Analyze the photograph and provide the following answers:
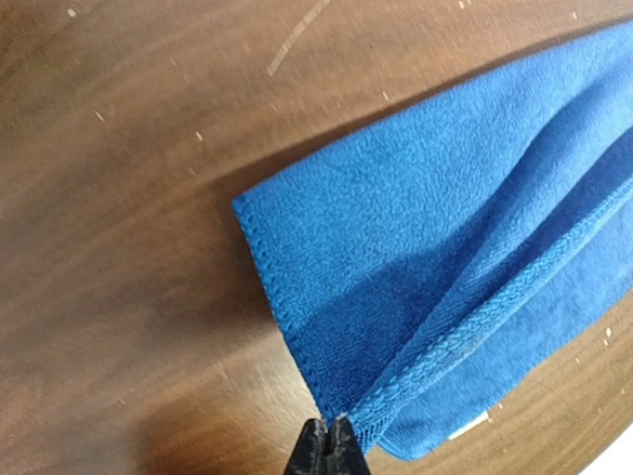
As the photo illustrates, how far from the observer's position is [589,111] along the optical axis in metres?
0.15

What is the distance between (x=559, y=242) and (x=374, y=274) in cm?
8.6

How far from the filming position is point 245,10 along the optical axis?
0.13 m

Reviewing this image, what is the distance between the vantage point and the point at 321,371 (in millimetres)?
125

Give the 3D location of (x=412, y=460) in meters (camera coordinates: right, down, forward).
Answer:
(0.051, 0.118, 0.164)

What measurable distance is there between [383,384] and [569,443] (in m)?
0.20

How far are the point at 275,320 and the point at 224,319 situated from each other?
0.82 inches

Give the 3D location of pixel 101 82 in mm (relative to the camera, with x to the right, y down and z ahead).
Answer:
(-89, -65, 124)

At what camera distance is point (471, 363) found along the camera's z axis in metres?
0.16

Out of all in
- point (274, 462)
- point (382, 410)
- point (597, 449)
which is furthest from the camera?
point (597, 449)

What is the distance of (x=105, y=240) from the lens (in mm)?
132

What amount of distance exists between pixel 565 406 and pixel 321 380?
17.8 cm

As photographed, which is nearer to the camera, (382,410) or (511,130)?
(382,410)

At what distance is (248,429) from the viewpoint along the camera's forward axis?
149mm

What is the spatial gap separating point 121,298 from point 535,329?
0.657 feet

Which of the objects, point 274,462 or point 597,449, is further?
point 597,449

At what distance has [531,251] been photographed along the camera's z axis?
0.451 ft

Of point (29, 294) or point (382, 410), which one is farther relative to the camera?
point (29, 294)

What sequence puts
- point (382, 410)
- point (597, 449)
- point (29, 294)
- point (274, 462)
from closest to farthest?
point (382, 410) → point (29, 294) → point (274, 462) → point (597, 449)

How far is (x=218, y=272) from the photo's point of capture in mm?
140

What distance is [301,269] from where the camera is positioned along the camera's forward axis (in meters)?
0.14

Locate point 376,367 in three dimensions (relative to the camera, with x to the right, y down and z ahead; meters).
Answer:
(0.021, 0.047, 0.125)

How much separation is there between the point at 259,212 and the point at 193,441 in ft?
0.37
